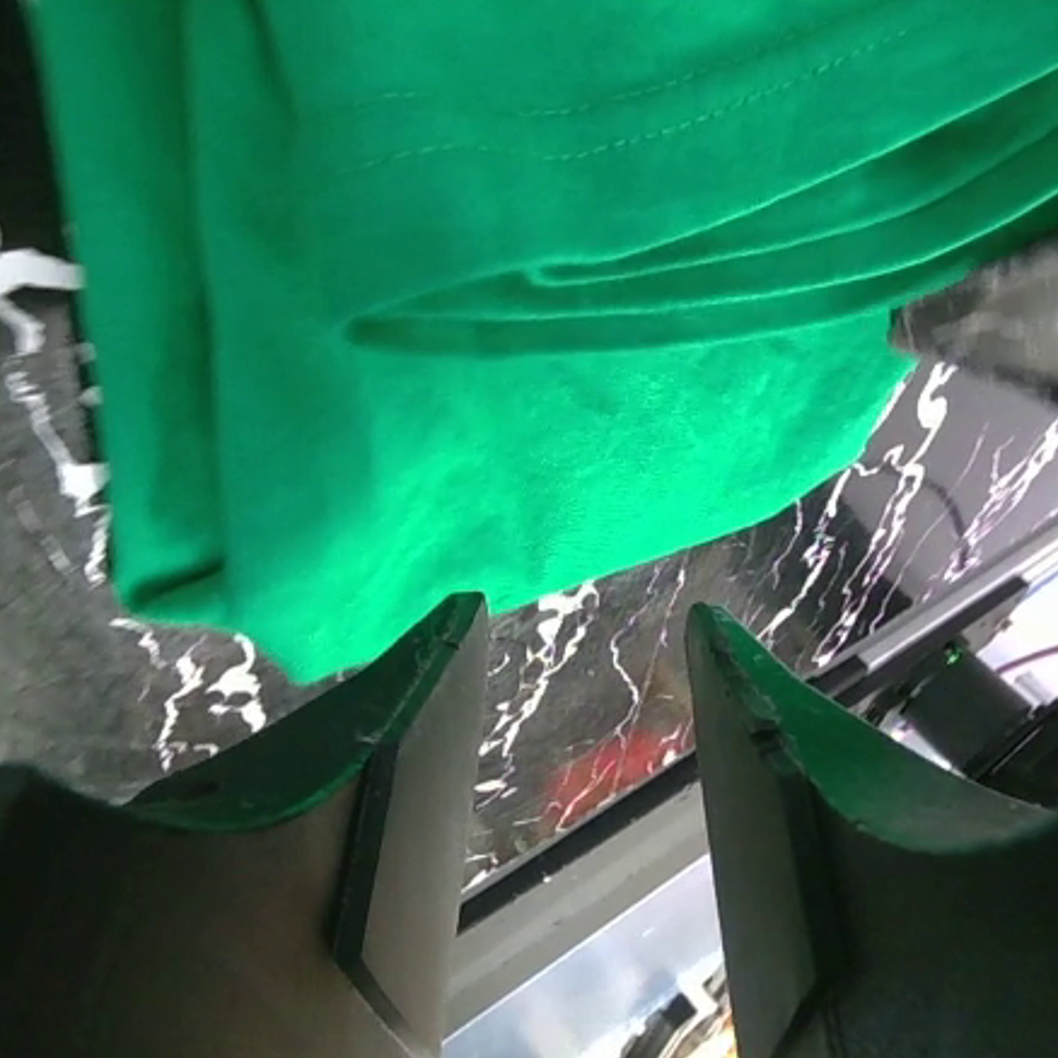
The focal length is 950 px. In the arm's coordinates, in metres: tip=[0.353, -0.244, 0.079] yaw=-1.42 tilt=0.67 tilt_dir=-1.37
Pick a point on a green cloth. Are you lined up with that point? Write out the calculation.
Green cloth: at (551, 199)
Spot straight below the gripper: (457, 479)
Error right in the image ~ 0.009 m
Error up in the image ~ 0.061 m
Image right, in the arm's axes = (cos(yaw), sin(yaw)) = (cos(-1.42), sin(-1.42)) = (0.150, -0.989)
Image up, in the arm's axes = (-sin(yaw), cos(yaw)) = (0.989, 0.150)
Move = error right * image right + error up * image up = 0.009 * (0.150, -0.989) + 0.061 * (0.989, 0.150) = (0.062, 0.000) m
Target = tip + move = (0.353, -0.244) + (0.062, 0.000) = (0.415, -0.244) m
Distance to move = sqrt(0.062**2 + 0.000**2) = 0.062 m
Lined up (within 0.02 m)? 0.062 >= 0.02, so no
